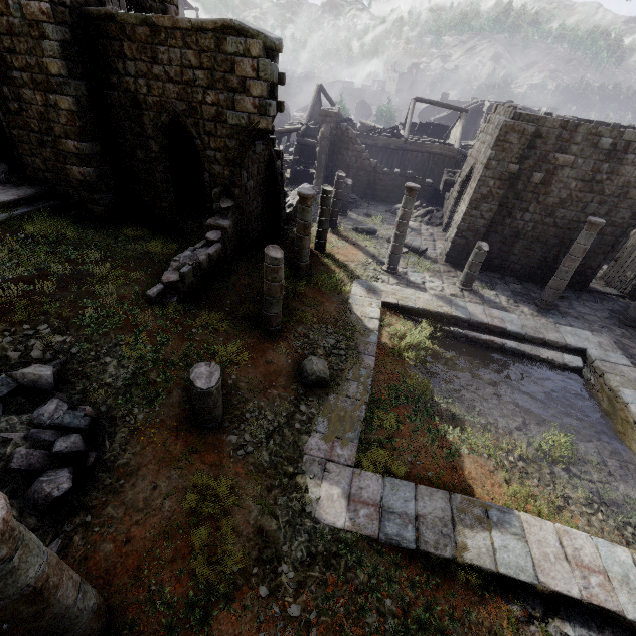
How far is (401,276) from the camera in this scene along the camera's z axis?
49.5 ft

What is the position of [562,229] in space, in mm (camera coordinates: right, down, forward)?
(11450, -4129, 15120)

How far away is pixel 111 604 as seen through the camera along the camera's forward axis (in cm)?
456

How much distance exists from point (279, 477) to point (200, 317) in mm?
4657

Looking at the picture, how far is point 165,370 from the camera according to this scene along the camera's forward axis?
7.44 m

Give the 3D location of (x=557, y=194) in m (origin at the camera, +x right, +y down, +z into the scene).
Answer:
(10.67, -5.50, 14.38)

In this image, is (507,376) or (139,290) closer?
(139,290)

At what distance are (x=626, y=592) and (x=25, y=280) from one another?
14167 millimetres

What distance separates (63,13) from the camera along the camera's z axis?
898 cm

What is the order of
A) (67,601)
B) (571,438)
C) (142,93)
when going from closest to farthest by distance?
(67,601) < (571,438) < (142,93)

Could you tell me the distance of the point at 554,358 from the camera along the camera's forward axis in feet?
38.9

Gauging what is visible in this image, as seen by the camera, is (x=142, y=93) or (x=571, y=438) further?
(x=142, y=93)

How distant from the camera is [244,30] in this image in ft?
27.7

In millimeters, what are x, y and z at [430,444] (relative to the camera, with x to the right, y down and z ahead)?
(2796, 3144, 8033)

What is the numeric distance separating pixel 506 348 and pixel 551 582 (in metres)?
7.84

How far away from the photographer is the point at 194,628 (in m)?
4.62

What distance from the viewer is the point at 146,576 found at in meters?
4.87

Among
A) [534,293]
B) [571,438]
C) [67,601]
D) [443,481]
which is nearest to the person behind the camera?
[67,601]

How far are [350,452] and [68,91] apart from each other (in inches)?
512

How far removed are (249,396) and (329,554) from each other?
363cm

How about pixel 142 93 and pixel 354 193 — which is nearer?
pixel 142 93

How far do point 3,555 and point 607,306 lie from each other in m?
20.5

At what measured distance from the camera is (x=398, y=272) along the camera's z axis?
15386 mm
